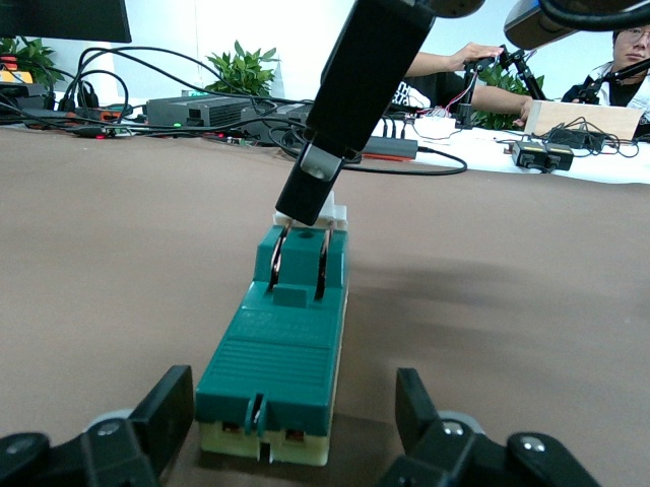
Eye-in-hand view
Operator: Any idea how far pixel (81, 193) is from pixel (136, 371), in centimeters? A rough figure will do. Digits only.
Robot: 28
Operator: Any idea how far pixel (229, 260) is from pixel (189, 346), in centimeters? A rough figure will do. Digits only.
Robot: 9
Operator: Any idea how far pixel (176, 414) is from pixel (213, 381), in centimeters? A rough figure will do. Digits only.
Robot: 2
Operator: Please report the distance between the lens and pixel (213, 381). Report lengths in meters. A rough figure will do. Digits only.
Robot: 0.13
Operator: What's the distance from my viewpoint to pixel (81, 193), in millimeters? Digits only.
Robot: 378
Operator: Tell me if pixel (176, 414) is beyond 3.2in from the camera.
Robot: Yes
